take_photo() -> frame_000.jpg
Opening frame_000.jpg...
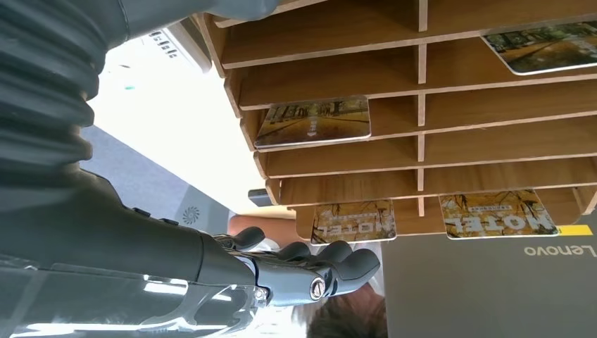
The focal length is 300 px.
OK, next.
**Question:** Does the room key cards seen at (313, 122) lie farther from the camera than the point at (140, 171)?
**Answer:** no

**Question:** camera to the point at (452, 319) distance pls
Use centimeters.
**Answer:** about 29.6 cm

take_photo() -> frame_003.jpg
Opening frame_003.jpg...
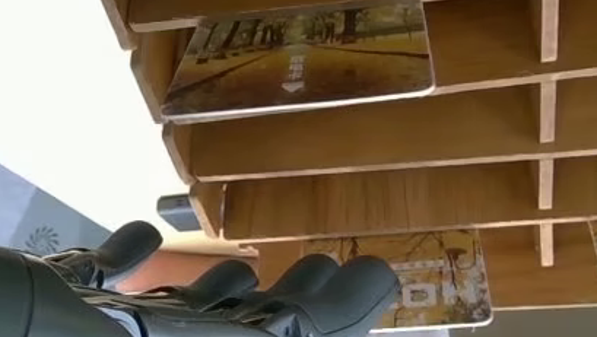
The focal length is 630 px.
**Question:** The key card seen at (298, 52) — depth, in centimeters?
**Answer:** about 13.0 cm

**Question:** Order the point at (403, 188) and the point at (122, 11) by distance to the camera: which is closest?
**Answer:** the point at (122, 11)

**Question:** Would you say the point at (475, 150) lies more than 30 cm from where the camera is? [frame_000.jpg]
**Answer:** no

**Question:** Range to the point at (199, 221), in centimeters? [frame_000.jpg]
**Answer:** about 143.2 cm

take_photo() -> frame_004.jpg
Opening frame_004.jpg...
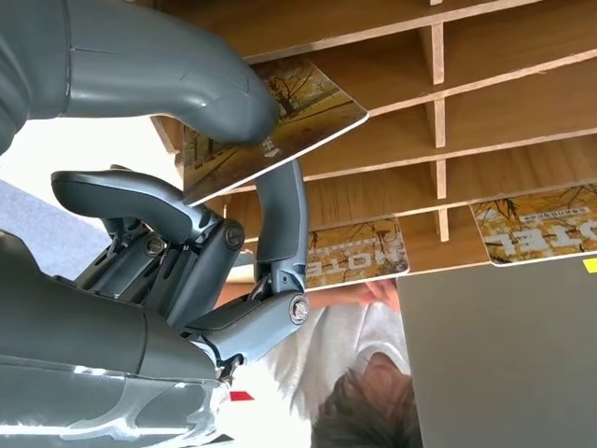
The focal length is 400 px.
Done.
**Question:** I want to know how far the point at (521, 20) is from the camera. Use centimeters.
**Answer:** about 14.3 cm

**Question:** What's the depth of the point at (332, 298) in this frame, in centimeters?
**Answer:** about 66.3 cm

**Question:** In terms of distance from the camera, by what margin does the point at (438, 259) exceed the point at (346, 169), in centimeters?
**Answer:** about 2.8 cm

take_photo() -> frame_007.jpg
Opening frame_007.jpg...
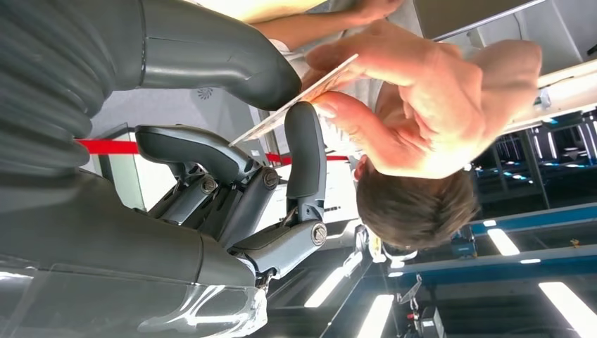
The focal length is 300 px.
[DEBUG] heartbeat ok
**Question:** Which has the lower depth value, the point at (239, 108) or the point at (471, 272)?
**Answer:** the point at (239, 108)

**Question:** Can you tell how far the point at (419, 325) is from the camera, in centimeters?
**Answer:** about 188.4 cm

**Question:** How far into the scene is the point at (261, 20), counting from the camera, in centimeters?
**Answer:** about 56.6 cm

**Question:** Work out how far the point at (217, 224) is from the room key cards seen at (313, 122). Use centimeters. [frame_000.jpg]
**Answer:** about 142.9 cm

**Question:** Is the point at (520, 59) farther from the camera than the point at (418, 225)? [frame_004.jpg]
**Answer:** no

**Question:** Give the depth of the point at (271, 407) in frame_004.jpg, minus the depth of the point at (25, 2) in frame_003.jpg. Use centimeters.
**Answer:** 33.2 cm

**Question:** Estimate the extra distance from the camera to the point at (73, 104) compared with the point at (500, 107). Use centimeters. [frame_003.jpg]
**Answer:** about 18.4 cm

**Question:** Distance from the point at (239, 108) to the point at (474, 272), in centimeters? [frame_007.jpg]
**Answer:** about 319.5 cm

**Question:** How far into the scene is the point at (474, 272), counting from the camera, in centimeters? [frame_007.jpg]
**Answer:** about 328.4 cm

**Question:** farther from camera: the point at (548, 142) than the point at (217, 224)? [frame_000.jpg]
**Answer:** no

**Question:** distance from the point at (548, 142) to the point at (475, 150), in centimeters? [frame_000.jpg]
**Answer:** about 3.7 cm

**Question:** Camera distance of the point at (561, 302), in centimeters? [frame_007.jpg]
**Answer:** about 246.8 cm

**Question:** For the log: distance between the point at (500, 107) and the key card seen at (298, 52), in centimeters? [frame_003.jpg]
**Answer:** about 7.0 cm

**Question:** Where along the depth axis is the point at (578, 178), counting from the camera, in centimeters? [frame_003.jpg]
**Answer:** about 18.7 cm

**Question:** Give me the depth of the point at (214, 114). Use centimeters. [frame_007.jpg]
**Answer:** about 138.9 cm

